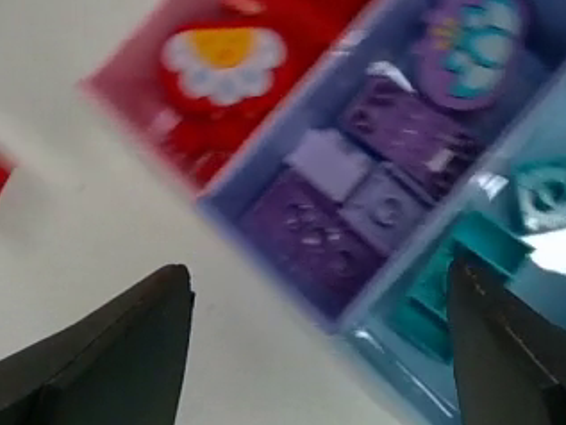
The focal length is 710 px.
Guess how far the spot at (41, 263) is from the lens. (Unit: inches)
14.8 in
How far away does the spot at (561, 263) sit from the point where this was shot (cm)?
31.7 cm
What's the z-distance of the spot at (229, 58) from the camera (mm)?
302 mm
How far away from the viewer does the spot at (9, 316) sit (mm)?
376 mm
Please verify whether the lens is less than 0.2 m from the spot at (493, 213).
no
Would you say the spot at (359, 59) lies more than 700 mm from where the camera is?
no
